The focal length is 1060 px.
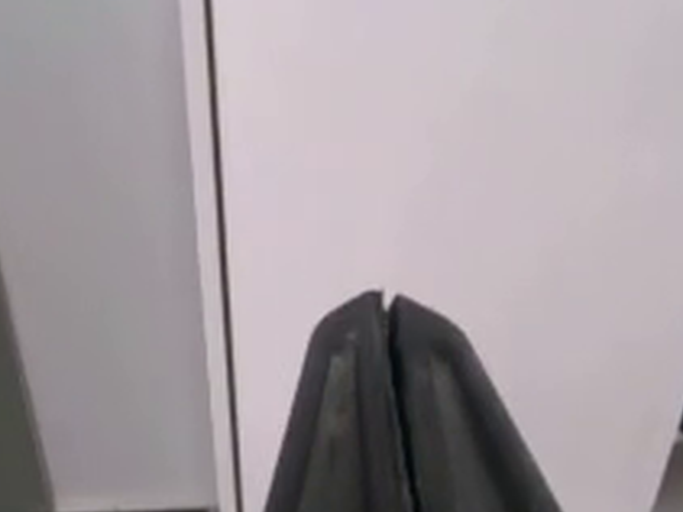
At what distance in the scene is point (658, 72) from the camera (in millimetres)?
519

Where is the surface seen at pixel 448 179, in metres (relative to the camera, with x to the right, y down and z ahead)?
(0.053, -0.037, 0.538)

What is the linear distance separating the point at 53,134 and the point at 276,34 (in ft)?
1.265

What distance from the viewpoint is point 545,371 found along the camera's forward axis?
618mm

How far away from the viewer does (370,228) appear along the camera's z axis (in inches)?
21.71

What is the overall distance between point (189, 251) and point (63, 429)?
0.243 meters

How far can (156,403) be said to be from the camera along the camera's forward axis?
3.217ft

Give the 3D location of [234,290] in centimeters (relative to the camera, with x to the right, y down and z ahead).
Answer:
(-5.8, 1.9, 56.5)

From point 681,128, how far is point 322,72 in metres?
0.183

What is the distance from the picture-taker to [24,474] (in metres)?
0.930

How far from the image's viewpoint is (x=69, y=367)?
0.946m

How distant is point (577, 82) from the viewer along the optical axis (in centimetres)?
51.7

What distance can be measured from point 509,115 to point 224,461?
0.873ft

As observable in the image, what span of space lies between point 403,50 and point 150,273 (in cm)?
45.8

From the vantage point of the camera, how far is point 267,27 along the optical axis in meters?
0.484

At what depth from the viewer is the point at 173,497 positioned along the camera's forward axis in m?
1.052

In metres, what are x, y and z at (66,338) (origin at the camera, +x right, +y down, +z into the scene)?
(-0.247, 0.075, 0.927)
